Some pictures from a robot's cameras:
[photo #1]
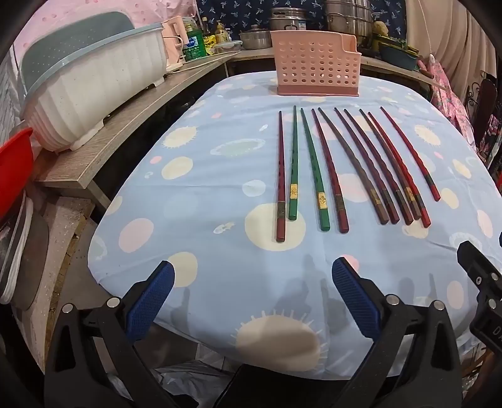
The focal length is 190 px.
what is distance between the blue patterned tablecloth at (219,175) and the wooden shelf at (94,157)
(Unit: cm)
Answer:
~19.4 cm
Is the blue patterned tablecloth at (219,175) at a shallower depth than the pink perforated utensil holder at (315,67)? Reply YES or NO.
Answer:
YES
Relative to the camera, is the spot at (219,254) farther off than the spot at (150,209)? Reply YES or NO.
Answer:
NO
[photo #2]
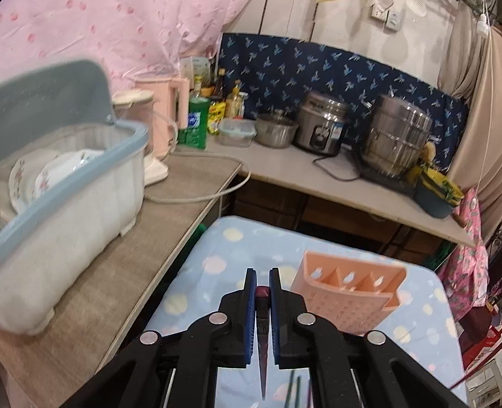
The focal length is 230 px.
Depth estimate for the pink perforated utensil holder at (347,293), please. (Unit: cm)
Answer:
~26.0 cm
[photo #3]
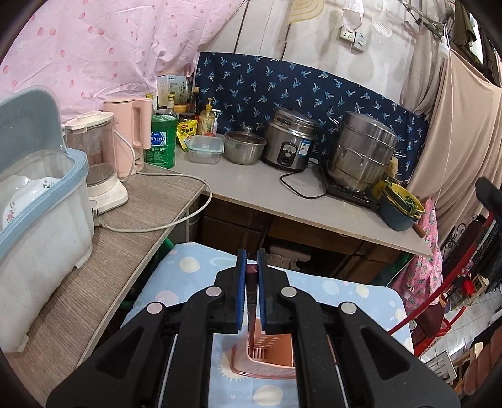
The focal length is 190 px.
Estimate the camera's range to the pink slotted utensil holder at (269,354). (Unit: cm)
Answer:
~26.5 cm
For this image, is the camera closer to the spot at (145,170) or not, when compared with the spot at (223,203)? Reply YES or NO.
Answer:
YES
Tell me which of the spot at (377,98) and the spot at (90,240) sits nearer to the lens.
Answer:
the spot at (90,240)
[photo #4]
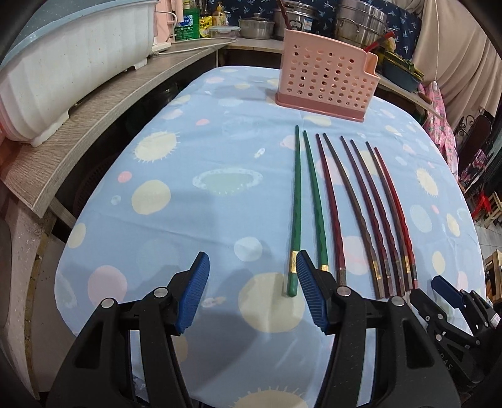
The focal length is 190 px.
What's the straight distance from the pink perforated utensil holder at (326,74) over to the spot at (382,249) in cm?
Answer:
~28.3 cm
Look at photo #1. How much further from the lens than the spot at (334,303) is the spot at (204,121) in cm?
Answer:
~20.8 cm
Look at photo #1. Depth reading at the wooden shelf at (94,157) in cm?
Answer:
~20.4 cm
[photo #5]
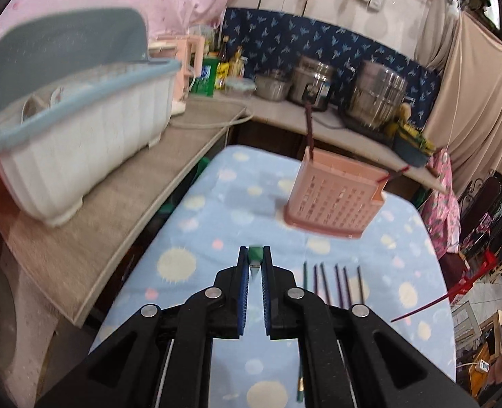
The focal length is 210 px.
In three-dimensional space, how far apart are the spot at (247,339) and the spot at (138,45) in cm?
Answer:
~62.7 cm
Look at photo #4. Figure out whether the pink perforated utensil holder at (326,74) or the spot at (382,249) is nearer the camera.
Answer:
the spot at (382,249)
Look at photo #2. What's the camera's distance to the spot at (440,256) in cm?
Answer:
~80.0 cm
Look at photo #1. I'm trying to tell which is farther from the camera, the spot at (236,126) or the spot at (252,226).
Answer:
the spot at (236,126)
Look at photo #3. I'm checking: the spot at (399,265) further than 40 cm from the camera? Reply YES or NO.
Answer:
YES
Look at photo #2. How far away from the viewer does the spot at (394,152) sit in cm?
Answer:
~75.4 cm
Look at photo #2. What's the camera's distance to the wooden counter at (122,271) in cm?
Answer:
~32.1 cm
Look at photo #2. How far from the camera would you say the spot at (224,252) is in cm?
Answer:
~48.1 cm
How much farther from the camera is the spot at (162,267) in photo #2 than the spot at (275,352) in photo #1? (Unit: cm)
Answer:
24.3 cm
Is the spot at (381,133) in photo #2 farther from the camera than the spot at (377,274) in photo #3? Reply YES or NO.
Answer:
NO
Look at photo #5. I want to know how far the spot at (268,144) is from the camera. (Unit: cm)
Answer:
~92.8 cm
